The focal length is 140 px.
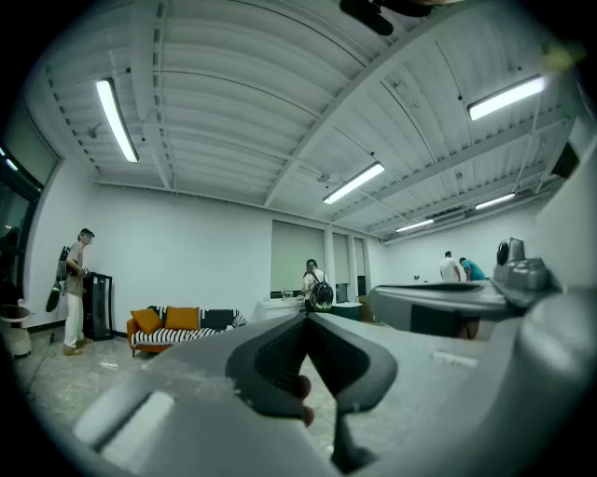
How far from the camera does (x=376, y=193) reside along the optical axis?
2.495 metres

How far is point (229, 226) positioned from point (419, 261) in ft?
17.923

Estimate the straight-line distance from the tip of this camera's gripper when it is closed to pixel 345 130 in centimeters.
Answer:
186.9

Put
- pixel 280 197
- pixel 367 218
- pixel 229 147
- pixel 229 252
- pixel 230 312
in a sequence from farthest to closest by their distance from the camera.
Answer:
pixel 367 218
pixel 280 197
pixel 229 252
pixel 230 312
pixel 229 147

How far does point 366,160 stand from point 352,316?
2684 mm

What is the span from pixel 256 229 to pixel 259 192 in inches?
28.32

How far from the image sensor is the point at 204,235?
84.74 inches

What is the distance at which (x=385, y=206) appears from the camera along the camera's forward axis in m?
2.635

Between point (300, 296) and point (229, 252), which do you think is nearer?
point (229, 252)

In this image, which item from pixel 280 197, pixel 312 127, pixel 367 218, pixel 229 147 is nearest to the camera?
pixel 312 127

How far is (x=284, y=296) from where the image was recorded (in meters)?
2.637

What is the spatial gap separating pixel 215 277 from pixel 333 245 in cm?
289.5

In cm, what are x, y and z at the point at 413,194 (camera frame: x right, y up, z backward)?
(229.9, 98.4, -238.5)

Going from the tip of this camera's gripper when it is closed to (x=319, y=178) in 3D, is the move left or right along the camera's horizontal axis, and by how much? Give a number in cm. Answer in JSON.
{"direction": "right", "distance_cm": 21.6}

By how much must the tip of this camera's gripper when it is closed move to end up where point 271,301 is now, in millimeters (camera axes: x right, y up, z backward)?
(-542, -1006, -2250)

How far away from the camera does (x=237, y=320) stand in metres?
1.858

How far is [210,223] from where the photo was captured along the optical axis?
2.242 metres

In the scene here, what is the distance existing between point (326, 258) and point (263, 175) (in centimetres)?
238.2

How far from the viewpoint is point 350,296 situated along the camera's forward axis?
375.5cm

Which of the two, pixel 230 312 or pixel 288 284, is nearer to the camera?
pixel 230 312

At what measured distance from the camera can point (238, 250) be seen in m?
2.412

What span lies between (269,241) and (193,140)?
2.076 metres

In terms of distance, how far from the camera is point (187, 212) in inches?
81.13

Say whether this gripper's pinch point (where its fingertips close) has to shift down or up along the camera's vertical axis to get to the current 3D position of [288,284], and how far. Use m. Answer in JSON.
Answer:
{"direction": "down", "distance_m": 0.847}

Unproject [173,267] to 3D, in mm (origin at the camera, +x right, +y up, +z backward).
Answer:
(-2065, -419, -1776)

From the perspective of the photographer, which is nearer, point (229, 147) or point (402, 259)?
point (229, 147)

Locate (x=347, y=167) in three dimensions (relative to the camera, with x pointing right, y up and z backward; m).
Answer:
(0.676, 1.115, -1.907)
